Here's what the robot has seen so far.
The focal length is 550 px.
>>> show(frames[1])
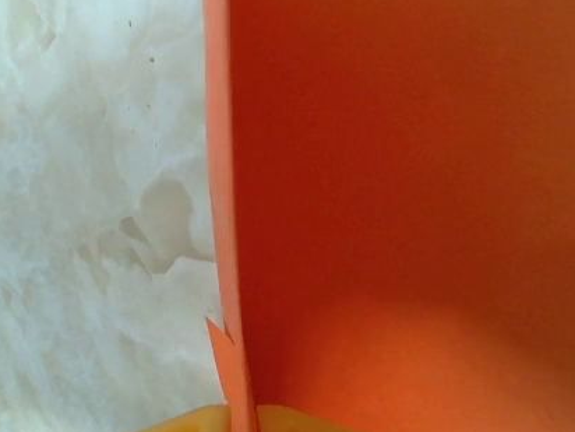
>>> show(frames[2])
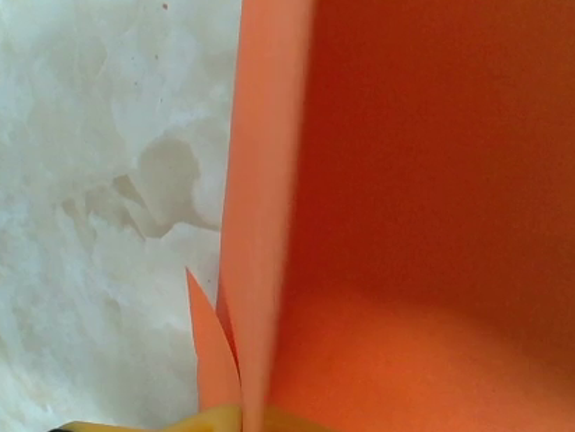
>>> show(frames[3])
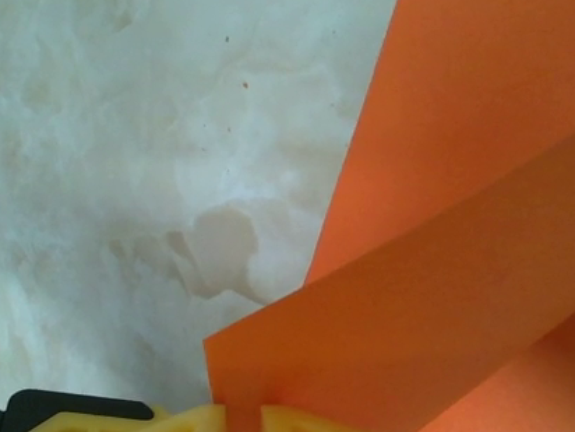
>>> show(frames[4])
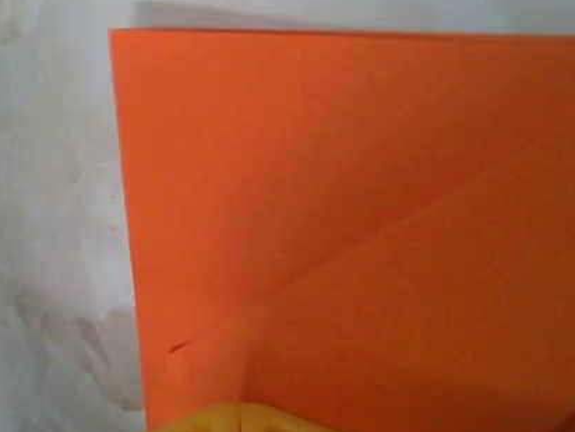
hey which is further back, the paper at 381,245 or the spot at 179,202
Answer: the spot at 179,202
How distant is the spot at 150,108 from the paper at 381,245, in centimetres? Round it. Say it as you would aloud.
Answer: four centimetres
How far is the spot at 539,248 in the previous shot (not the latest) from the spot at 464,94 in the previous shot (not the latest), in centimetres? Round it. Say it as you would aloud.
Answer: three centimetres
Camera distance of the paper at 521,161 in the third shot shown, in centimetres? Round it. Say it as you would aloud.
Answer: nine centimetres
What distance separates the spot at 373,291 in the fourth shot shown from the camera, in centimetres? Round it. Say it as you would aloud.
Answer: seven centimetres
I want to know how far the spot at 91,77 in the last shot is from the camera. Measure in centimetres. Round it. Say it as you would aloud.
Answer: ten centimetres
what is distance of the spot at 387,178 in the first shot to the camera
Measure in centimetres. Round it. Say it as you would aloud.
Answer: ten centimetres
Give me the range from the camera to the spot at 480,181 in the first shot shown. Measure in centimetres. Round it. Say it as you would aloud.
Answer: nine centimetres
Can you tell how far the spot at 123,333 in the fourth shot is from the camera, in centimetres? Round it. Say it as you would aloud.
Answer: eleven centimetres
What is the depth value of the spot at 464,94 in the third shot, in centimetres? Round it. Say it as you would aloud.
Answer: ten centimetres
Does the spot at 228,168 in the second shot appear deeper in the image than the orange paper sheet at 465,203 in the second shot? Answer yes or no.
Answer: yes
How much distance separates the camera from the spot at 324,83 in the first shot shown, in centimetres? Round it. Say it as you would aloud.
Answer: eleven centimetres
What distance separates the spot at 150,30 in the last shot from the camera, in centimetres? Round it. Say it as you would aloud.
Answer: eight centimetres
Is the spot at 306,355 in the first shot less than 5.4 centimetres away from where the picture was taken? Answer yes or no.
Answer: no
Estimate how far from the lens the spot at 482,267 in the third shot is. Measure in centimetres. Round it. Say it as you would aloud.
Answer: nine centimetres
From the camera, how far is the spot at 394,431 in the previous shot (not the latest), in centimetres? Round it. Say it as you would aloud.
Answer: ten centimetres
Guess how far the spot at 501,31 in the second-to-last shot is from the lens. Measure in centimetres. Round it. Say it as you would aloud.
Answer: nine centimetres
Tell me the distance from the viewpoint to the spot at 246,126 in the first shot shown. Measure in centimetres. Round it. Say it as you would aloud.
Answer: twelve centimetres
